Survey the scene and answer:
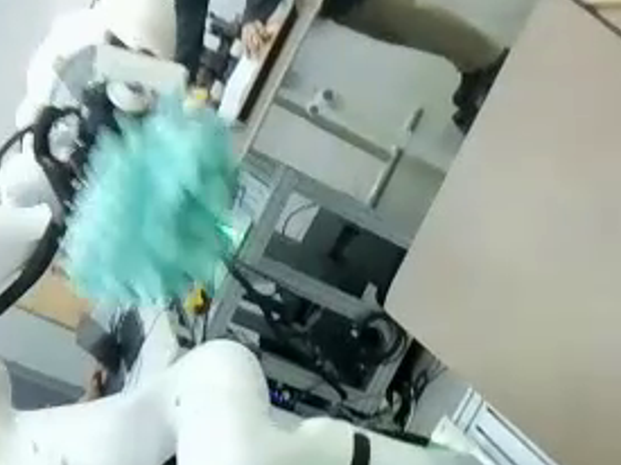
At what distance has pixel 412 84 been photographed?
2.859m

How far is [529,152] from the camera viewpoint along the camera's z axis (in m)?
1.086

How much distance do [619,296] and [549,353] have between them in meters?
0.108

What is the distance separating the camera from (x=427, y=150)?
2.902m

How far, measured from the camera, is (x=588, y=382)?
2.524ft

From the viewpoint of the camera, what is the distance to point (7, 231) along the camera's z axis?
85.3 centimetres

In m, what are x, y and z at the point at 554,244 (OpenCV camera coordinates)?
(0.285, 0.011, 0.934)

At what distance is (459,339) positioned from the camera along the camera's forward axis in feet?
3.414

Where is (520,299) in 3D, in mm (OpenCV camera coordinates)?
(249, 77, 949)

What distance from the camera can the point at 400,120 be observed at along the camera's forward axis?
288.3cm

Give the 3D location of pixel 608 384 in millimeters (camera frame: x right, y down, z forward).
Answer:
(285, 143, 741)

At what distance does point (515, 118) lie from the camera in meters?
1.167

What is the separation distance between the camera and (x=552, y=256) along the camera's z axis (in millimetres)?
930
